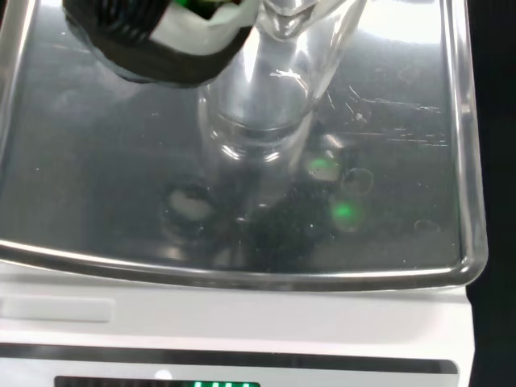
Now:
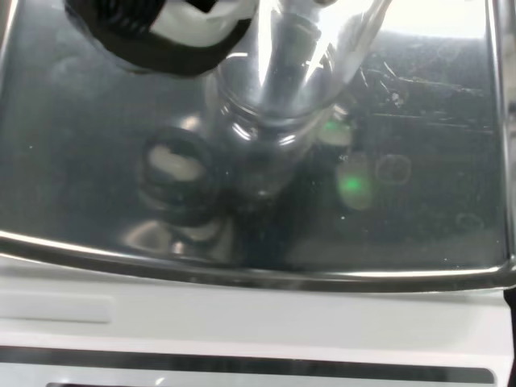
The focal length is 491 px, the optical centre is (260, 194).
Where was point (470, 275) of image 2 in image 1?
[426, 274]
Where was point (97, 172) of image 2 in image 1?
[96, 190]
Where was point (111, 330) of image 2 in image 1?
[111, 329]
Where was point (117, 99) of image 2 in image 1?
[112, 126]
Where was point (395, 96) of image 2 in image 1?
[359, 116]
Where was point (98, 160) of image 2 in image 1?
[97, 180]
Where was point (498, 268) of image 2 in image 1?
[452, 268]
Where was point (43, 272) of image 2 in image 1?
[50, 279]
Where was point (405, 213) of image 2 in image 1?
[368, 220]
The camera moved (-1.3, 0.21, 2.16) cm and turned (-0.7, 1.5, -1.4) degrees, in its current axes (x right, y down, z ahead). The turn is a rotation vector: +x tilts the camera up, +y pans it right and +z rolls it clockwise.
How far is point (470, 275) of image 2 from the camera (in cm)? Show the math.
Match in image 1: (426, 274)
Lens distortion: small
Without the rotation = (426, 274) rotated by (0.7, -1.5, 1.4) degrees = (410, 271)
Shift in x = 410 - 470 = -60 px
Pixels from centre = 410 - 260 = 150 px
Depth = (focal length * move right - pixels from centre * move ahead) / shift = (491 * (-1.3) - 150 * 2.16) / (-60) = (-638.3 - 324) / (-60) = -962.3 / (-60) = 16.0 cm
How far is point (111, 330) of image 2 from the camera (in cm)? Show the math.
Match in image 1: (111, 329)
Lens distortion: small
Without the rotation = (111, 329) rotated by (0.7, -1.5, 1.4) degrees = (94, 320)
Shift in x = 94 - 111 = -17 px
Pixels from centre = 94 - 260 = -166 px
Depth = (focal length * move right - pixels from centre * move ahead) / shift = (491 * (-1.3) - (-166) * 2.16) / (-17) = (-638.3 - (-358.56)) / (-17) = -279.74 / (-17) = 16.5 cm
